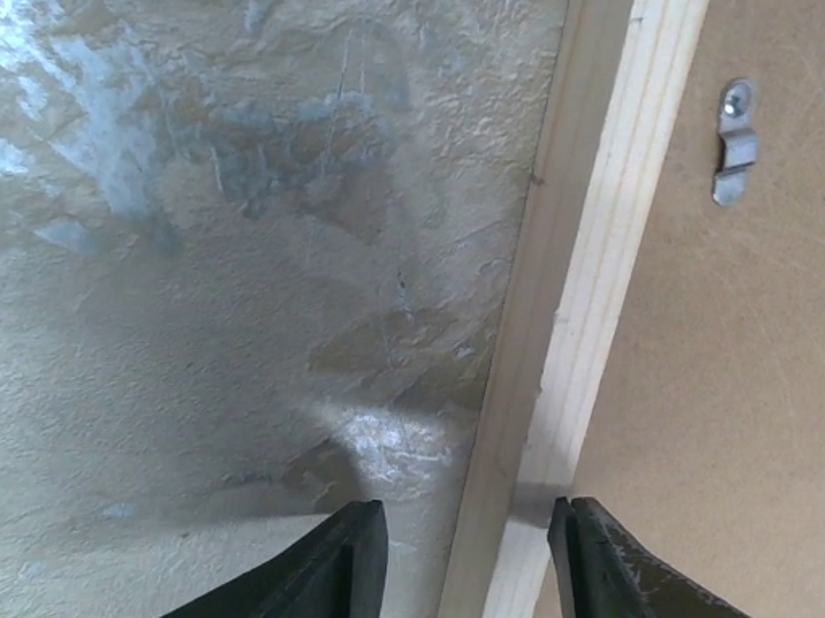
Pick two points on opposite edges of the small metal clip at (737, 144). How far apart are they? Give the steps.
Real span ≈ 2.5 cm
Edge pixels: (733, 200), (742, 79)
Span in pixels = √((742 − 733)² + (200 − 79)²) = 121 px
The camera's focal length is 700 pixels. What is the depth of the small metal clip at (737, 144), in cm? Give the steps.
Depth = focal length × real span / span in pixels = 700 × 2.5 / 121 = 14.5 cm
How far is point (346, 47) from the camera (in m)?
0.111
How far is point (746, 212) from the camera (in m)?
0.162
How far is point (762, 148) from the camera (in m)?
0.155
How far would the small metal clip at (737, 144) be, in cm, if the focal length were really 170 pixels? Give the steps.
Depth = focal length × real span / span in pixels = 170 × 2.5 / 121 = 3.5 cm
